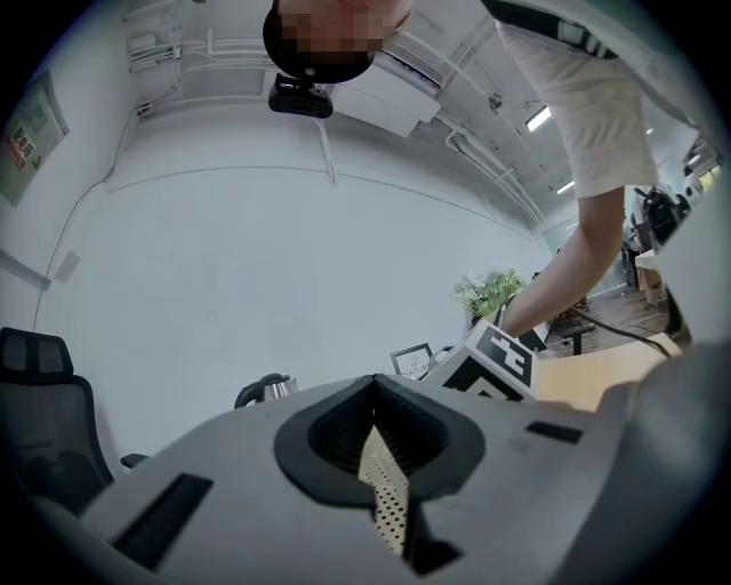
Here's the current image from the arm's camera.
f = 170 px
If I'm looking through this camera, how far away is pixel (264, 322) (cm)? The camera sees pixel (264, 322) at a depth of 63.2 cm.
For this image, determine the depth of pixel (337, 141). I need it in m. In this image, the depth of pixel (337, 141) is roughly 1.179 m.
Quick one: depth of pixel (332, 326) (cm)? Seen from the camera, pixel (332, 326) lies at a depth of 75.2 cm.
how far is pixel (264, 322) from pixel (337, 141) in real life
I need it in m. The segment joining pixel (337, 141) and pixel (264, 322) has a length of 1.506 m.
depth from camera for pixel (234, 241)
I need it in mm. Pixel (234, 241) has a depth from the camera of 661 mm.
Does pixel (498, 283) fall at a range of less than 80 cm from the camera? Yes.
